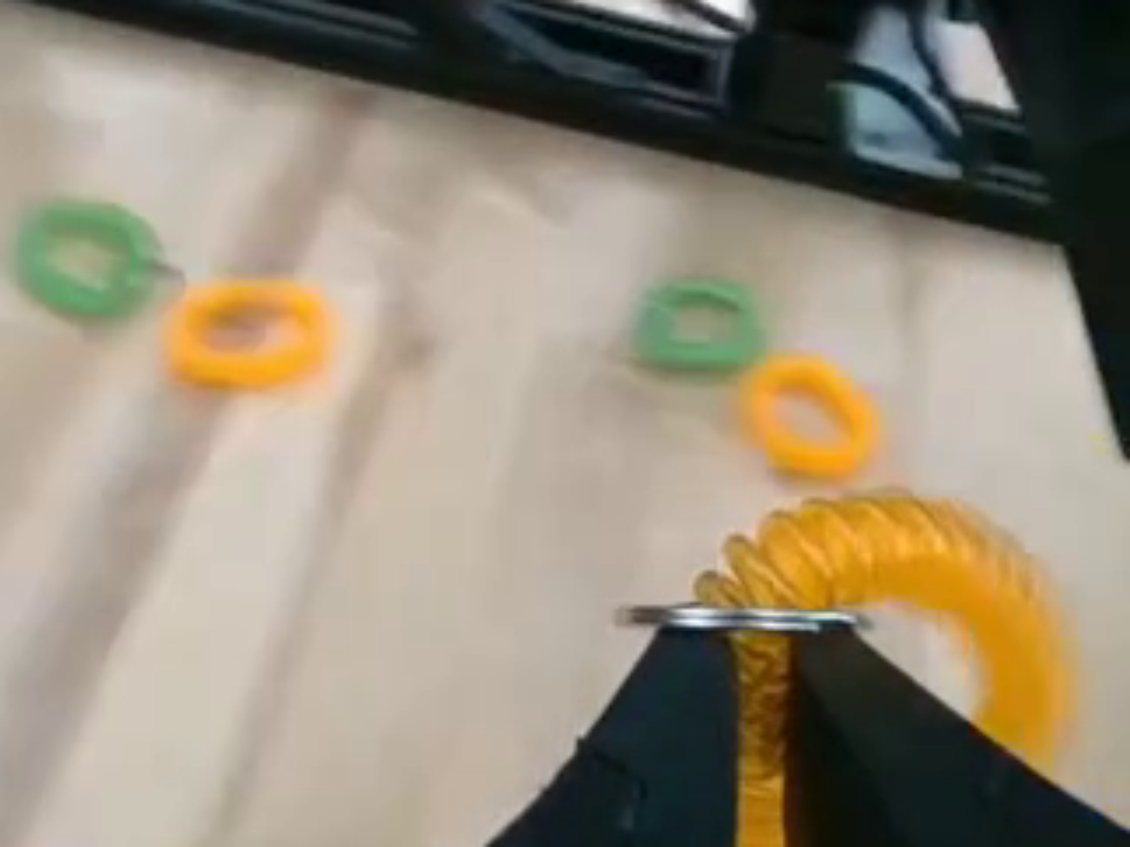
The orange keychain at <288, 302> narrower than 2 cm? no
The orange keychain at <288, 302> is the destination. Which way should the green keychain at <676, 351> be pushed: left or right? left
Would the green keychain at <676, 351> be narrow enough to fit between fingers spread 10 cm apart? yes
